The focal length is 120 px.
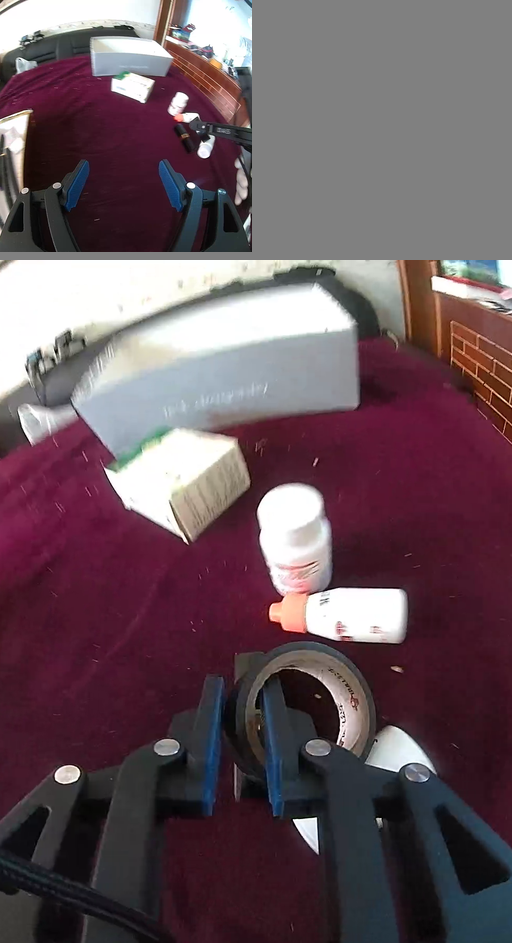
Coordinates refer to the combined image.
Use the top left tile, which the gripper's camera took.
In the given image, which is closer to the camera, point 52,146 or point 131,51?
point 52,146

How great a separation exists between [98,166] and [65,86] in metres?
0.274

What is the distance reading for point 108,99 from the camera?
0.992 feet

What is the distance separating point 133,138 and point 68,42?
4.257 ft

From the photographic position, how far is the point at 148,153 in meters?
0.217

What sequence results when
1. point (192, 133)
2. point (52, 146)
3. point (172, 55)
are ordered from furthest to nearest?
point (172, 55) > point (192, 133) > point (52, 146)

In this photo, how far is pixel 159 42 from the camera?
1.256 metres

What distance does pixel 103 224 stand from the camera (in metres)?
0.126

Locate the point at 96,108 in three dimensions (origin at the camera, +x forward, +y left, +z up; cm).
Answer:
(27.7, 7.0, 4.4)

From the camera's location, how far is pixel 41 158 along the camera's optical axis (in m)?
0.177

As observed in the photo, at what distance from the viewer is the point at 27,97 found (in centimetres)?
27.8

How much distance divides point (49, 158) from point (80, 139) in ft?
0.238

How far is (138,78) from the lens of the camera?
1.051 ft

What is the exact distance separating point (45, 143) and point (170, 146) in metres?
0.256

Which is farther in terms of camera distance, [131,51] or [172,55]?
[172,55]

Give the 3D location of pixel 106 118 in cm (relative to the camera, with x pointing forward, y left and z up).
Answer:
(26.0, 4.2, 1.8)

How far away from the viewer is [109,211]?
0.466ft
